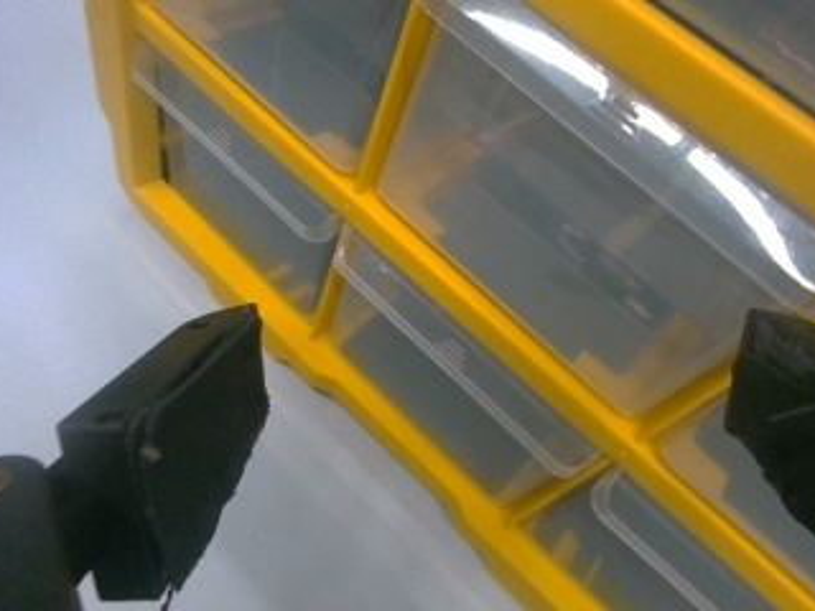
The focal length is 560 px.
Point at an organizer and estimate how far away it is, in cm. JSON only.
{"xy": [378, 334], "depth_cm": 23.3}
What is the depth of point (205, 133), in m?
0.217
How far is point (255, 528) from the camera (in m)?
0.229
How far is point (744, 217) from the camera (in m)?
0.112
